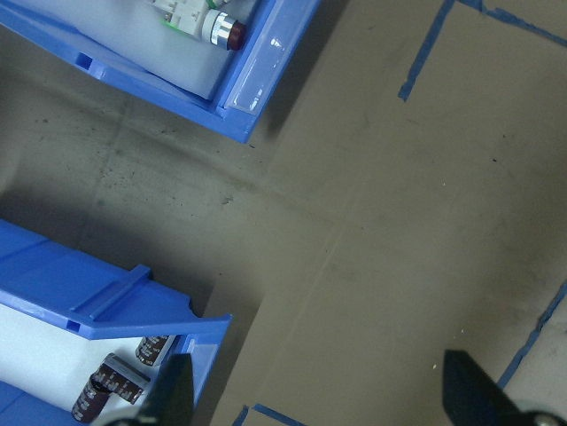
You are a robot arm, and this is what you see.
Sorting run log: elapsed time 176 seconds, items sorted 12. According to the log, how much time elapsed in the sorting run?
The sorting run's elapsed time was 176 seconds.

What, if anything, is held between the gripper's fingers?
The gripper isn't holding anything.

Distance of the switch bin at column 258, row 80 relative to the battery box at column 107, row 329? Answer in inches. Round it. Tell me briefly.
Around 9 inches, point to point.

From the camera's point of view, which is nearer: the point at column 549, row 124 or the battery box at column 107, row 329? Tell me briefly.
It's the battery box at column 107, row 329.

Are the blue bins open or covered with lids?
The blue bins are open.

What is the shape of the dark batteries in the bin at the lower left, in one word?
Cylindrical

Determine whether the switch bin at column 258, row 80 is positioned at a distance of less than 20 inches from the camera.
Yes

